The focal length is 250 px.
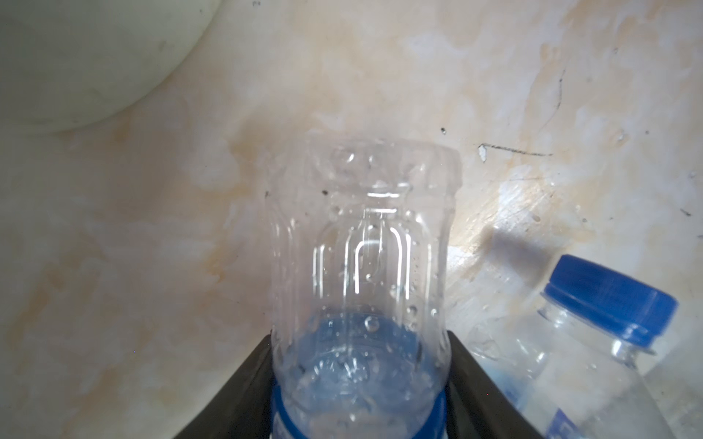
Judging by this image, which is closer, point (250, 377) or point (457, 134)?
point (250, 377)

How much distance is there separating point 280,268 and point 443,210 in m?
0.08

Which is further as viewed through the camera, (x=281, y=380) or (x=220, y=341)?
(x=220, y=341)

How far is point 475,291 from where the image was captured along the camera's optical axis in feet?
0.40

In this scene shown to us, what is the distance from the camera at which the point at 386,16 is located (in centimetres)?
10.9

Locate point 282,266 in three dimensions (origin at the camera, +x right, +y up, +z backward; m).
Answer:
(-0.036, -0.026, -0.121)

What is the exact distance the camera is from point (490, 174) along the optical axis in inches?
4.59

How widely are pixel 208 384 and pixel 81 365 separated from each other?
0.07m

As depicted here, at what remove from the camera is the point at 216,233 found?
4.69 inches

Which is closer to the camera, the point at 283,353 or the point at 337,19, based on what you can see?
the point at 283,353

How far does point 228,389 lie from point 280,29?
12.8 cm

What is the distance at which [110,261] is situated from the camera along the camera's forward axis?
0.12 m

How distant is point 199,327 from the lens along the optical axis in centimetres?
12.5

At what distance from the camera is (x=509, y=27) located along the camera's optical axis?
0.359ft

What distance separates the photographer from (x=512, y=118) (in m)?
0.11

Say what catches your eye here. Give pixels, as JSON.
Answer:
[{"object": "clear bottle", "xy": [365, 235]}]

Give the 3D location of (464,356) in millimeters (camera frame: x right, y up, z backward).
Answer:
(35, -45, -80)

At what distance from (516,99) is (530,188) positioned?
40 mm
